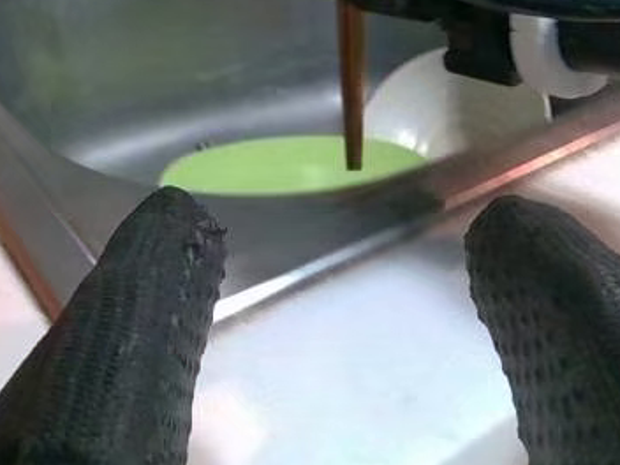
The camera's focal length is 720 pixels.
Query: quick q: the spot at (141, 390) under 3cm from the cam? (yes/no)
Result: no
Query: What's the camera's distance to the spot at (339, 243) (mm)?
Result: 236mm
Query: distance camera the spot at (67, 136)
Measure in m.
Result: 0.540m
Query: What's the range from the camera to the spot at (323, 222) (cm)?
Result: 24.5cm
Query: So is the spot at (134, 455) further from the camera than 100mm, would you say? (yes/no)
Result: no
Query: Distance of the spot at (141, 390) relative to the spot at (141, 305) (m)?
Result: 0.010m
